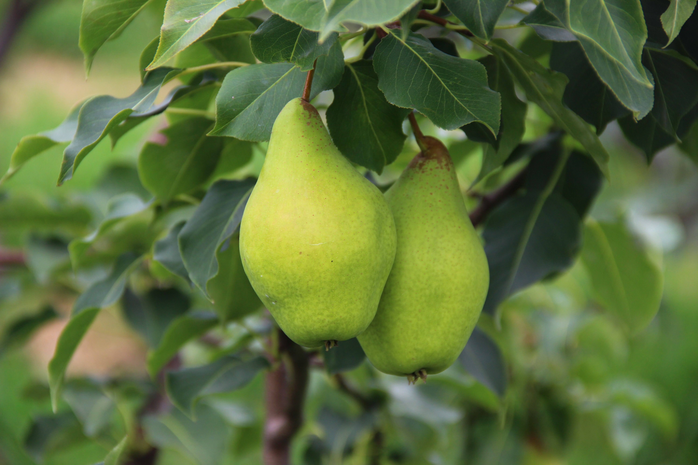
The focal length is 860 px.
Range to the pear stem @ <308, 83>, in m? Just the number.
0.334
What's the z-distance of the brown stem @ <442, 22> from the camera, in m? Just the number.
0.358
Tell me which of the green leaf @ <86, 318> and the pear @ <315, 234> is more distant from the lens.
green leaf
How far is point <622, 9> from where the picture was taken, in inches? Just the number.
12.2
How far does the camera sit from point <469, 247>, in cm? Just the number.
33.4
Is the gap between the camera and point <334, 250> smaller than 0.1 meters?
no
